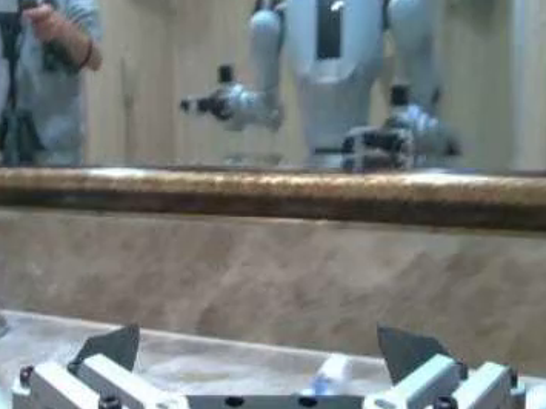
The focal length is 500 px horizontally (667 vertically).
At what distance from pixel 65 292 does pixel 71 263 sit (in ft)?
0.120

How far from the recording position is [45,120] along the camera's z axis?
162.2 centimetres

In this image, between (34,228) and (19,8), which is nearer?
(34,228)

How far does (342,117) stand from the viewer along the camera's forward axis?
1416 mm

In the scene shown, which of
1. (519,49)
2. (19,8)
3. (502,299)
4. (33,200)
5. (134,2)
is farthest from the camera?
(134,2)

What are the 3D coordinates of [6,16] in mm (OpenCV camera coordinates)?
(-855, -453, 1520)

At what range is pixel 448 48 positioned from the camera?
2.599 meters

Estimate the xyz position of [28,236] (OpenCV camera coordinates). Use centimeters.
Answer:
(-37.3, 3.6, 73.3)

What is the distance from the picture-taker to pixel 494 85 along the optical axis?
2644 millimetres

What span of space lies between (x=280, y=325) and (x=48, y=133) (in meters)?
1.273

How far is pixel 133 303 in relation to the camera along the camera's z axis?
0.706 meters

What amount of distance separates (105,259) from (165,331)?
0.117 m

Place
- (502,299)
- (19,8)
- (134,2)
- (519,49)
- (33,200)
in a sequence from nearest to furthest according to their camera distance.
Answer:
(502,299) < (33,200) < (19,8) < (519,49) < (134,2)

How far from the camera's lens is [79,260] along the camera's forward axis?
718 millimetres

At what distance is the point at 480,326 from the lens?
60.7 cm

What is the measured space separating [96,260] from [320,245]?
1.068 ft

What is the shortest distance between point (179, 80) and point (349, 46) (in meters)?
1.856

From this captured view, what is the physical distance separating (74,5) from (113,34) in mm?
735

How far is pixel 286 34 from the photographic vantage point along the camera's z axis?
1.447 meters

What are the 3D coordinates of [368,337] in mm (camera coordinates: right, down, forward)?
(116, 123, 637)

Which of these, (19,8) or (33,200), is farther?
(19,8)

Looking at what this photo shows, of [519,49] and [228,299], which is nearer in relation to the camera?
[228,299]

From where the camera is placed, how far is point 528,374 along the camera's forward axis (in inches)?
23.69
